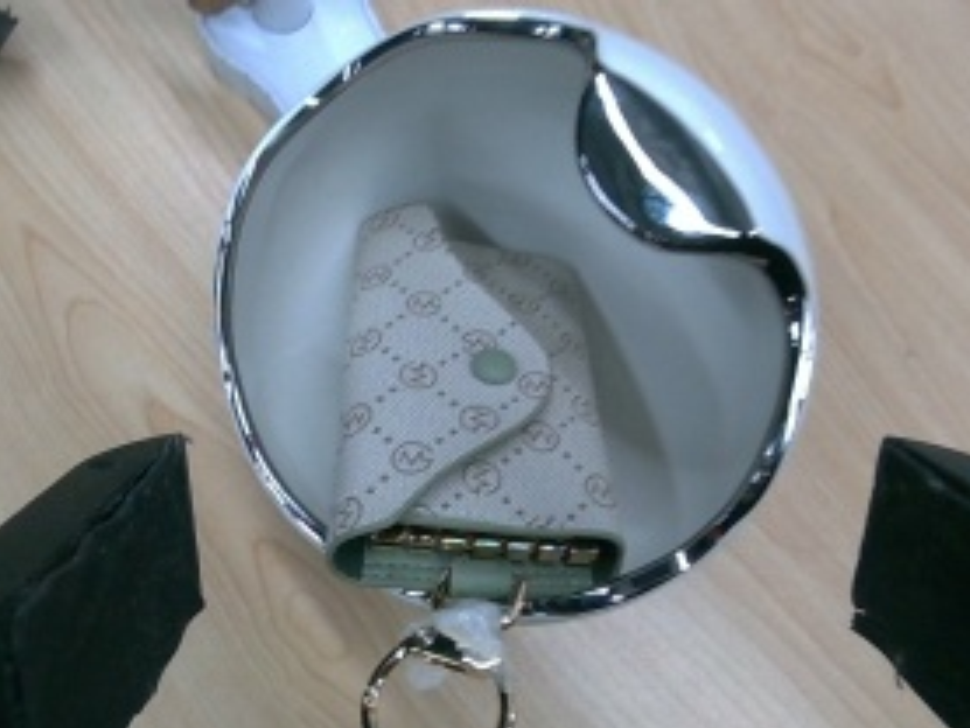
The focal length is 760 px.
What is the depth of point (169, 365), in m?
0.243
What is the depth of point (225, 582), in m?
0.232
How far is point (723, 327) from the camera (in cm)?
17.2
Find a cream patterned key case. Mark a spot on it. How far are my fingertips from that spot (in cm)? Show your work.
Where the fingertips would meet: at (517, 463), depth ≈ 11.2 cm
Cream patterned key case: at (470, 481), depth ≈ 15.9 cm
Ahead = object depth − fingertip depth = 15.9 − 11.2 = 4.7 cm
Right of the fingertips ≈ -0.6 cm
Down from the fingertips ≈ 0.6 cm
Straight-line distance = √(ahead² + right² + down²) = √(4.7² + (-0.6)² + 0.6²) = 4.8 cm
